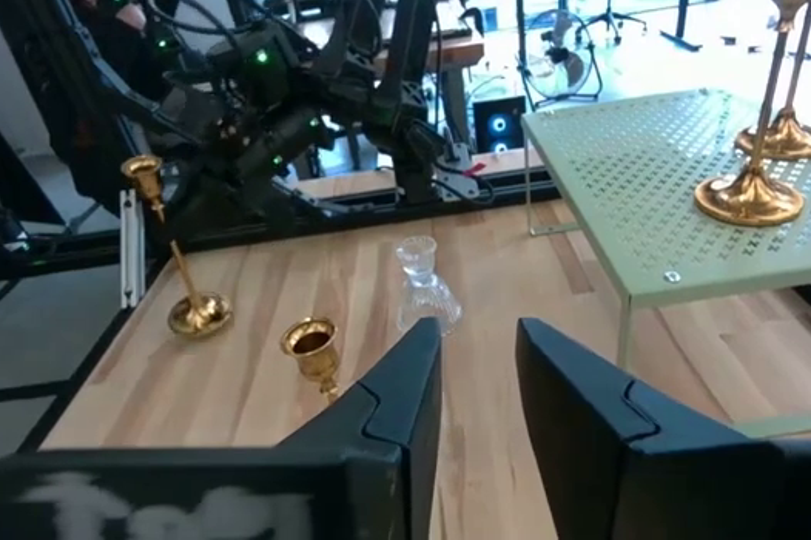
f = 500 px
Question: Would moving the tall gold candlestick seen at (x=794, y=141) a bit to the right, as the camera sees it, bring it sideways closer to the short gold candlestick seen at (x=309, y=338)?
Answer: no

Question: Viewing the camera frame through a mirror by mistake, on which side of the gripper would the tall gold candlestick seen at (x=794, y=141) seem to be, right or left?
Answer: left

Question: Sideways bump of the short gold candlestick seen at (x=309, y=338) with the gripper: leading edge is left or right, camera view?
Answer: left

